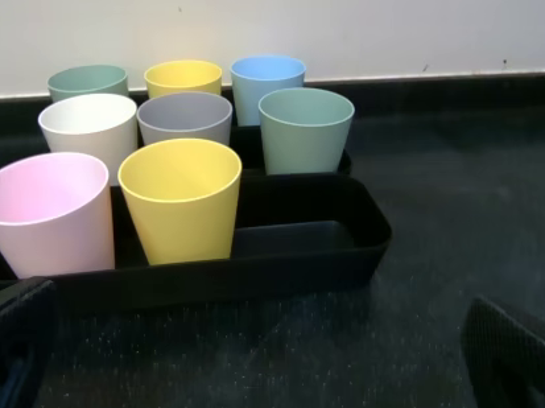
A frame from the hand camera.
<question>Please report the left/right offset of the black tray at <314, 231> from the gripper. Use mm. No need to be exact. Number only. Use signs: + is right.</question>
<answer>+46</answer>
<question>Is the pink cup at <41, 201> on the left or right of the gripper as seen in the photo?</question>
<answer>left</answer>
<question>gap between jaw tips and the yellow cup at <178, 173> in mm? No need to be exact. Number only.</question>
<answer>206</answer>
<question>How far is the black tray at <314, 231> beyond where the jaws currently end, along the gripper axis in mm? No need to be exact. Number only.</question>
<answer>219</answer>
<question>fingertips to the pink cup at <41, 201>, forward component along the approach axis only in mm? No need to be exact. Number only.</question>
<answer>159</answer>
